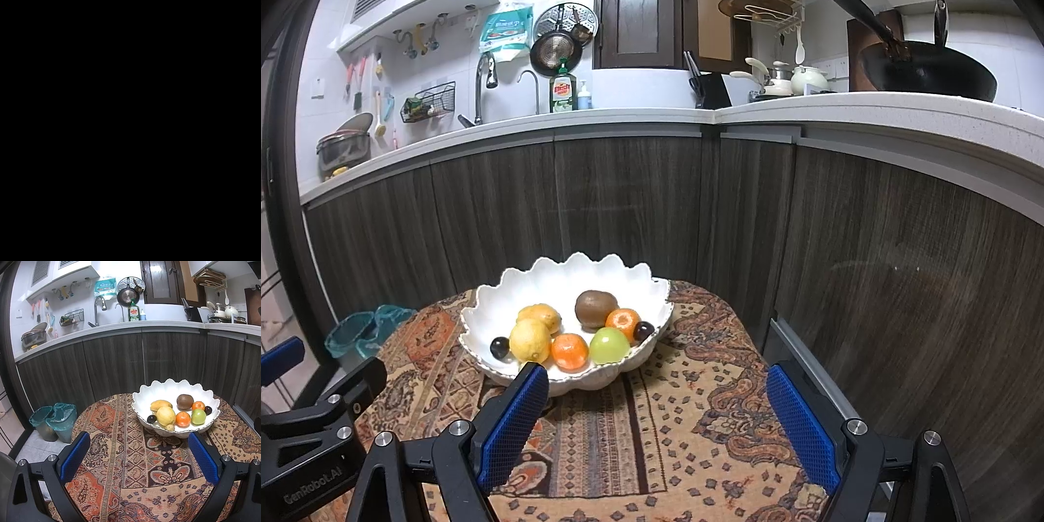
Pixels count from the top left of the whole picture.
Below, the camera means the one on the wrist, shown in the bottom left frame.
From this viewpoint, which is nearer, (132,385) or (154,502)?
(154,502)

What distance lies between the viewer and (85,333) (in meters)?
0.710

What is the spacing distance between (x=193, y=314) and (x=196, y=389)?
1.027m

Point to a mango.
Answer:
(160, 404)

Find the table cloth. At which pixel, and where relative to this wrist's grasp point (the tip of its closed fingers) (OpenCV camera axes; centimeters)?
(121, 451), offset (-3.6, 11.2, 16.0)

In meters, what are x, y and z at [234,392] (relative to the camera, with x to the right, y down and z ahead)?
(0.516, -0.001, 0.455)

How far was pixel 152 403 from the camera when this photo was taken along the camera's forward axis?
41.6 cm

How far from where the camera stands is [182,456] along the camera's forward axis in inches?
9.86

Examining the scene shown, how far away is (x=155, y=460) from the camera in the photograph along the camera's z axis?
0.833 feet

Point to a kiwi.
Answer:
(185, 401)

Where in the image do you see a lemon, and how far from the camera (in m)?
[166,415], 0.319 m

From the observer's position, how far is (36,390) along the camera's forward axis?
950mm

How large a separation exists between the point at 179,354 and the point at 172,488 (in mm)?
775

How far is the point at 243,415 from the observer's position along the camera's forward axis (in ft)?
1.269

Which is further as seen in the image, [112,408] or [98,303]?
[98,303]

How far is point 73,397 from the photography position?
3.152 ft

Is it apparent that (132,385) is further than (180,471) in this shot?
Yes

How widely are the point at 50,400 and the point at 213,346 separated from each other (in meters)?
1.377

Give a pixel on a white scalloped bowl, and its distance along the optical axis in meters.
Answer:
[160, 389], 0.480 meters

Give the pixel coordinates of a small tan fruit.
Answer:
(169, 427)

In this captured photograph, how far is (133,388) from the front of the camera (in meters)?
0.898

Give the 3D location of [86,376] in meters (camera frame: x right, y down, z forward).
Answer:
(-0.326, -0.112, 0.872)

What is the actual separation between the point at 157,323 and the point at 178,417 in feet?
1.960
